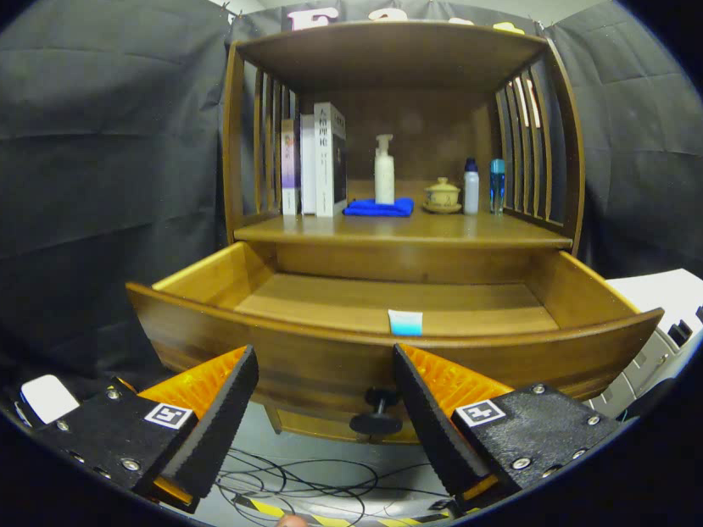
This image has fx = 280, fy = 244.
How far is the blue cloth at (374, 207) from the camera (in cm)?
59.0
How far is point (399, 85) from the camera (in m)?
0.578
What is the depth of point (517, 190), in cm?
50.5
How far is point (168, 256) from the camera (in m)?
0.919
